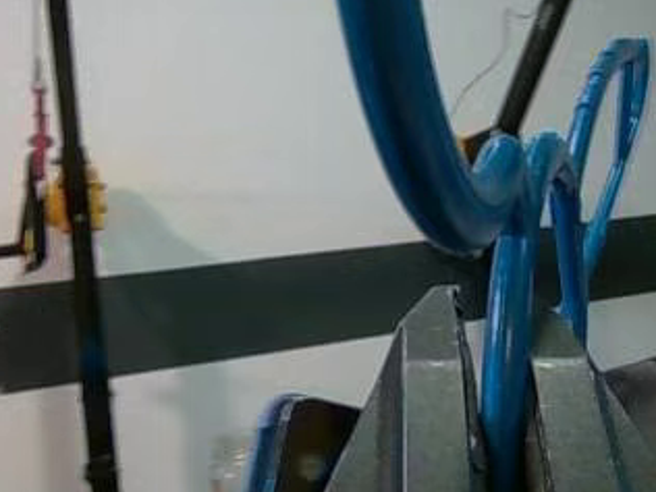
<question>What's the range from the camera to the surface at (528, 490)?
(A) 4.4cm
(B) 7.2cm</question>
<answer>(B) 7.2cm</answer>
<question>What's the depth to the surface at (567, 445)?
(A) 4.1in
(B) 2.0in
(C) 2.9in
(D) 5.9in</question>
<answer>(C) 2.9in</answer>
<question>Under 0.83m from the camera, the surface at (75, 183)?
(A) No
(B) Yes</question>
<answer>(A) No</answer>
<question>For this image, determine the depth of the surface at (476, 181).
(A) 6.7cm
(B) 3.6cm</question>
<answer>(A) 6.7cm</answer>
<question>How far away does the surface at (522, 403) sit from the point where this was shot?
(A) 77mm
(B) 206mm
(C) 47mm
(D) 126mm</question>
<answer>(A) 77mm</answer>
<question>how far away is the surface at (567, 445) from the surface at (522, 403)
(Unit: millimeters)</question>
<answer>6mm</answer>
